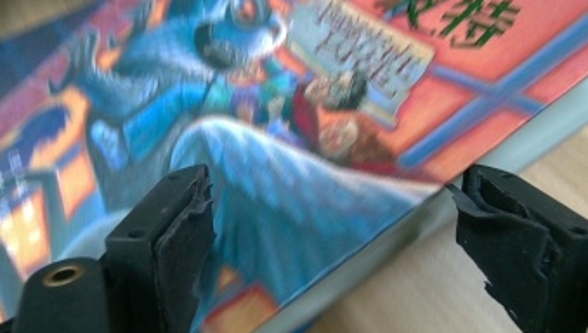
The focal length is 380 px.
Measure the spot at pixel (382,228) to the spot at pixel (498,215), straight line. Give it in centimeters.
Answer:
3.6 centimeters.
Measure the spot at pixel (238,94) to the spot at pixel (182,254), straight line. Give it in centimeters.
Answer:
7.9 centimeters.
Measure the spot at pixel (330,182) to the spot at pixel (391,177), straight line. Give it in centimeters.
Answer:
1.9 centimeters.
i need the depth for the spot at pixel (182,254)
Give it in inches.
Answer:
3.0 inches.
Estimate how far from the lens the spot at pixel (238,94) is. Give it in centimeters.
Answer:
14.2 centimeters.
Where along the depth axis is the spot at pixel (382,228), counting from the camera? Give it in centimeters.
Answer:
10.8 centimeters.
